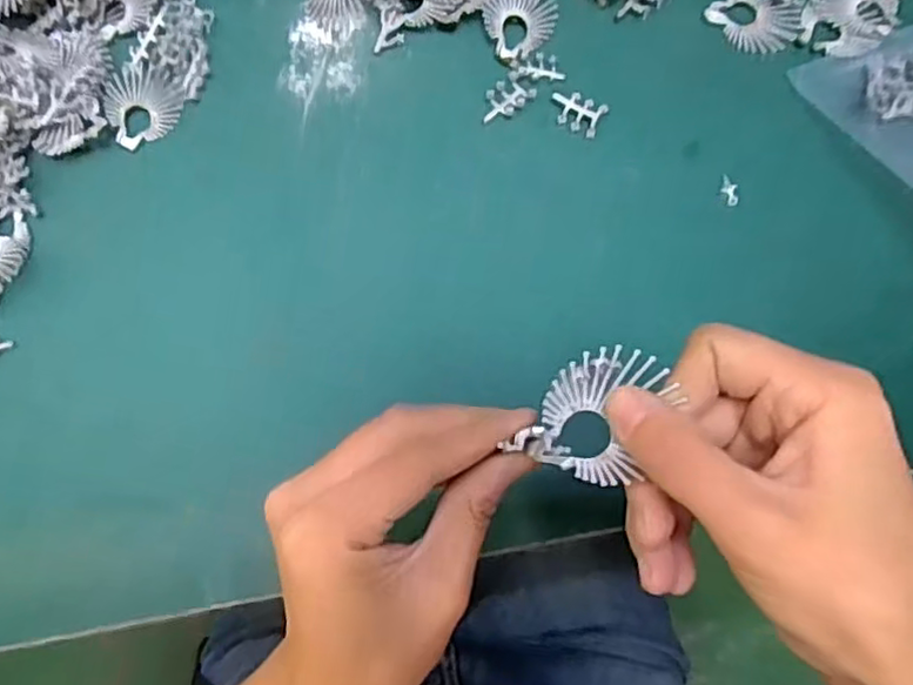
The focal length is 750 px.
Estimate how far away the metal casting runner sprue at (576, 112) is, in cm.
38.5
